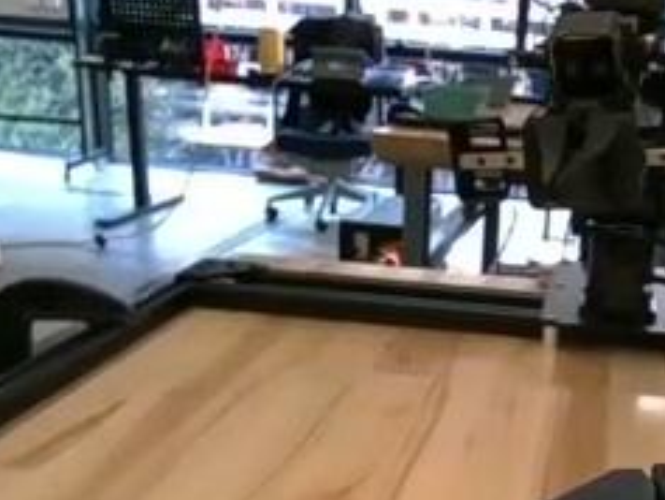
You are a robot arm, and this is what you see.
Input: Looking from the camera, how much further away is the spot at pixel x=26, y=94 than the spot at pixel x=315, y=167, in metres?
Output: 1.06 m.
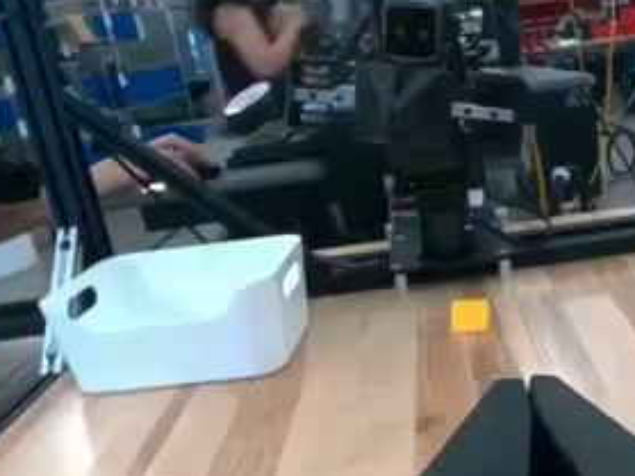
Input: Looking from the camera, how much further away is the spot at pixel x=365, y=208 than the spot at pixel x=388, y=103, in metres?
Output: 0.63 m.
